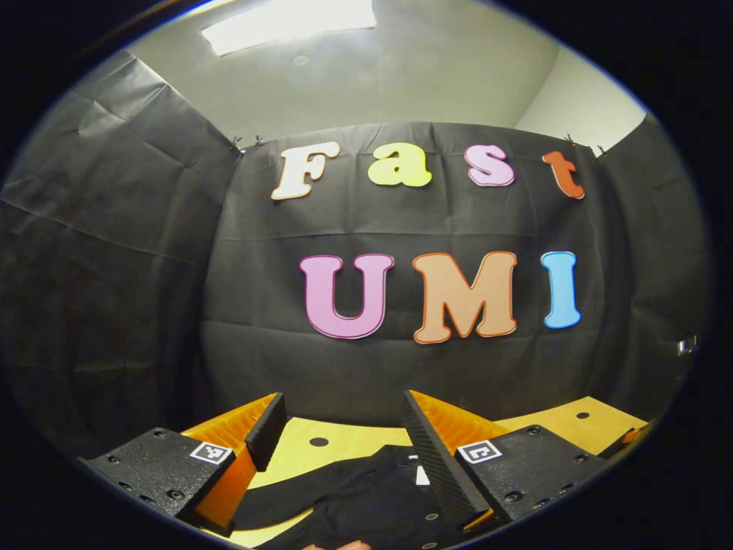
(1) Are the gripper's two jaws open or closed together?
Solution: The jaws are open, with a wide gap between them.
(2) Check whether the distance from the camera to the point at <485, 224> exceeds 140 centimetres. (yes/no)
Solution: No.
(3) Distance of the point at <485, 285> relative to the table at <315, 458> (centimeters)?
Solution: Approximately 70 centimetres.
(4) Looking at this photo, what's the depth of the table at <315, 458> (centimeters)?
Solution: Approximately 42 centimetres.
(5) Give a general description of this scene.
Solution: A fisheye view shows a two-jaw gripper with black and orange parts over a yellowish surface, where a dark garment is lying. Behind it hangs black sheeting with large colourful letters on it, and a bright light shines on the ceiling above.
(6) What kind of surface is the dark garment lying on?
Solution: It is lying on a flat yellowish surface with dark round spots.
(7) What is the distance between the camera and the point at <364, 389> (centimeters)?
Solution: Approximately 66 centimetres.
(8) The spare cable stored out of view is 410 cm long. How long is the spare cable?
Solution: 410 cm
